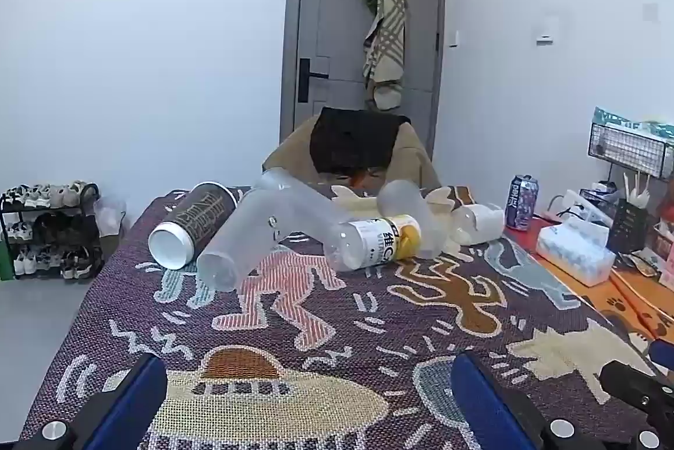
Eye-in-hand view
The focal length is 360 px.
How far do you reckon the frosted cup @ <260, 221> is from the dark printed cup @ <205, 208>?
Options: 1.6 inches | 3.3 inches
3.3 inches

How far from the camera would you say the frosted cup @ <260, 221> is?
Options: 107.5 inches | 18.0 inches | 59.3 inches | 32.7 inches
18.0 inches

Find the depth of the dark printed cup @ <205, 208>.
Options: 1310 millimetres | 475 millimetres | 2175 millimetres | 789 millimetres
475 millimetres

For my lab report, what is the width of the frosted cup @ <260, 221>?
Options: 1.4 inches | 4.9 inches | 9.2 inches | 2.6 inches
2.6 inches

